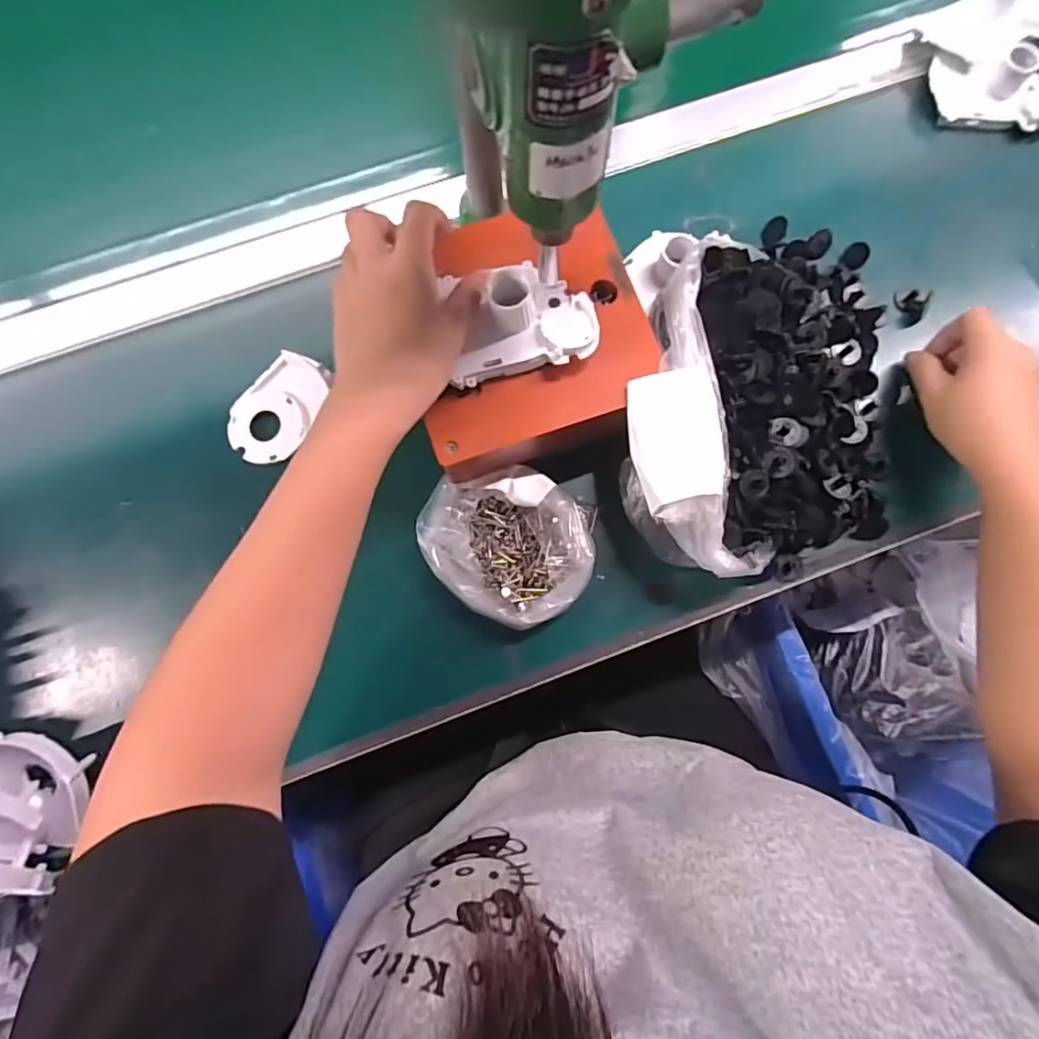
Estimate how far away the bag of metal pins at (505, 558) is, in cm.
38.2
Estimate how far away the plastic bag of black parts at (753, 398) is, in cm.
37.7
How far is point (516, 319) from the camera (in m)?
0.315
